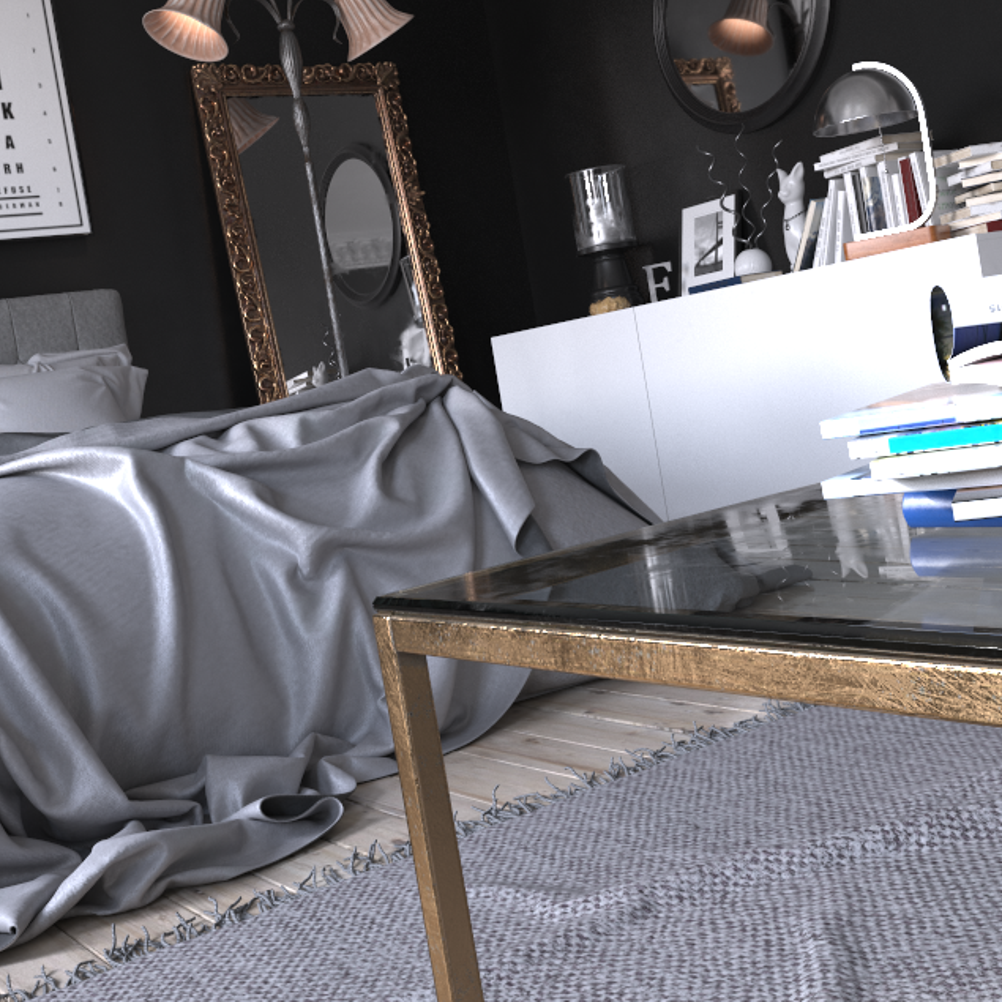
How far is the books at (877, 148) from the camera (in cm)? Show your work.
Edges: (818, 160), (926, 137)
Physical size ≈ 36.6 cm
Size in the image = √((926 - 818)² + (160 - 137)²) = 110 px
Focal length ≈ 1400 px
Distance = focal length × physical size / size in the image = 1400 × 36.6 / 110 = 465.8 cm
